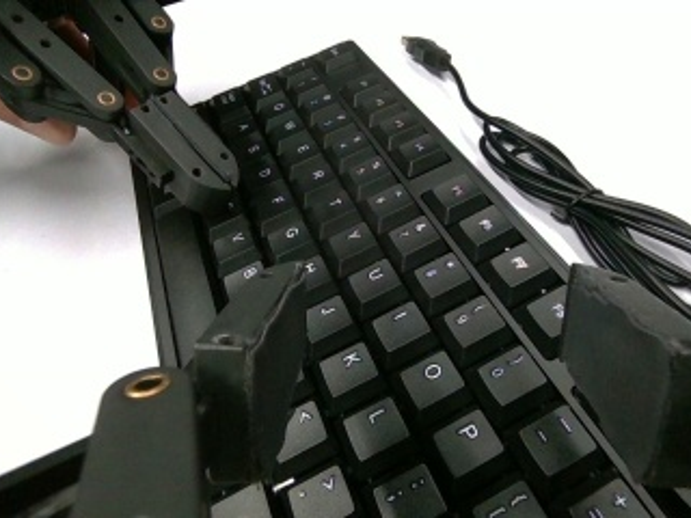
Judge whether pixel (452, 186) lies more than 7.7 cm away from the camera. Reply YES or NO. -> YES
Would you say pixel (461, 266) lies more than 10 cm from where the camera is? Reply YES or NO. -> YES
Does pixel (573, 227) appear deeper in the image than pixel (538, 108)? Reply YES or NO. -> NO
